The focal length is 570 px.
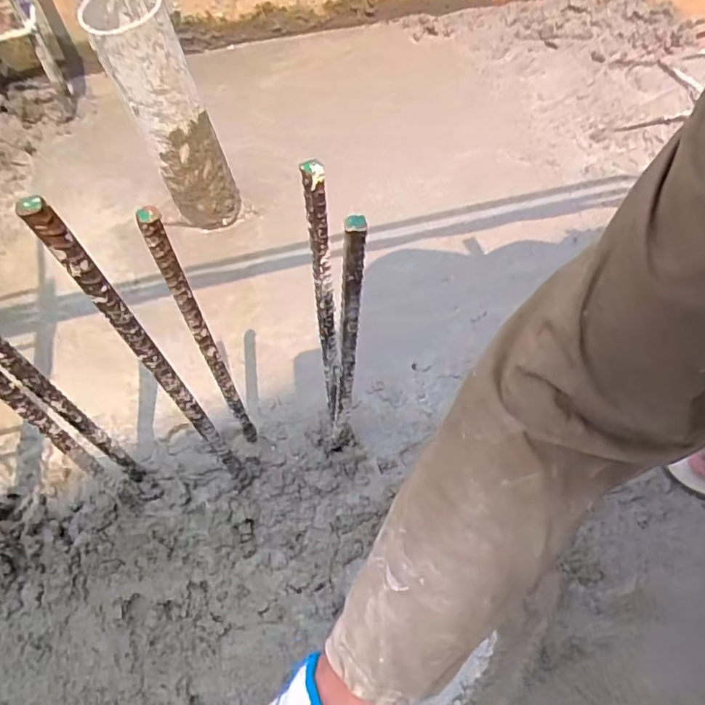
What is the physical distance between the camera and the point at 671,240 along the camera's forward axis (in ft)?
0.793

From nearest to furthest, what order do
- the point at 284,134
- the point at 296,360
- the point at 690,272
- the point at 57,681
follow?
the point at 690,272, the point at 57,681, the point at 296,360, the point at 284,134

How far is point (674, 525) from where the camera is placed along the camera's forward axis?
0.522 meters

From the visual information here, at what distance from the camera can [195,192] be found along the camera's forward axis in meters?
0.658

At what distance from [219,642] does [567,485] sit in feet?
1.104

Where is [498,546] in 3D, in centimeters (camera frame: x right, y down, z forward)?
(7.6, 10.1, 29.9)

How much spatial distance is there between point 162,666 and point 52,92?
77.2cm

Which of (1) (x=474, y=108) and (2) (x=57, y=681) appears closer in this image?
(2) (x=57, y=681)

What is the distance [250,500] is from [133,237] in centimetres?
40.0

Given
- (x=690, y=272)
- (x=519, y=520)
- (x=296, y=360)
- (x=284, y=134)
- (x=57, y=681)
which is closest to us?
(x=690, y=272)

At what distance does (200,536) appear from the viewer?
51.9cm

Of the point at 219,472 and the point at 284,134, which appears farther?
the point at 284,134

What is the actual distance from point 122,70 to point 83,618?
483mm

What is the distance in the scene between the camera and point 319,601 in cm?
49.8

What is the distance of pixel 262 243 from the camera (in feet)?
2.329

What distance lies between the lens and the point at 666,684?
0.463m

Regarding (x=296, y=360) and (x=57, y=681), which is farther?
(x=296, y=360)

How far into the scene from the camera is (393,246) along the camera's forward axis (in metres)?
0.706

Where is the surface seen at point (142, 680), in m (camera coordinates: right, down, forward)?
(-0.173, 0.270, 0.473)

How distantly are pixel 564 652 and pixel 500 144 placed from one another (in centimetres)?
64.1

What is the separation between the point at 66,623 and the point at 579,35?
3.712ft

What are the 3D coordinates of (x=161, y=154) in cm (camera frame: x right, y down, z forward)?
(-20.3, -21.0, 61.0)

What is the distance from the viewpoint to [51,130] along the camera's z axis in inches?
32.07
